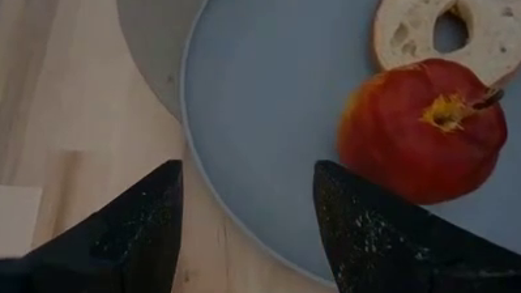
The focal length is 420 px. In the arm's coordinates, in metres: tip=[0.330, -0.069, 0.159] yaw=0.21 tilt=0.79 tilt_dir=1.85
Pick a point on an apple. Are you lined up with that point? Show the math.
Apple: pixel (423, 127)
Going straight down, the gripper lands at: (253, 257)
Gap right in the picture ~ 0.078 m
Gap up in the picture ~ 0.046 m
Picture right, in the arm's axes = (cos(yaw), sin(yaw)) = (cos(0.21), sin(0.21)) = (0.978, 0.208)
Picture up, in the arm's axes = (-sin(yaw), cos(yaw)) = (-0.208, 0.978)
Move = gap right * picture right + gap up * picture up = 0.078 * (0.978, 0.208) + 0.046 * (-0.208, 0.978) = (0.067, 0.061) m
New position = tip + move = (0.330, -0.069) + (0.067, 0.061) = (0.397, -0.008) m
Distance to move = sqrt(0.067**2 + 0.061**2) = 0.091 m
Lined up (within 0.02 m)? 0.091 >= 0.02, so no
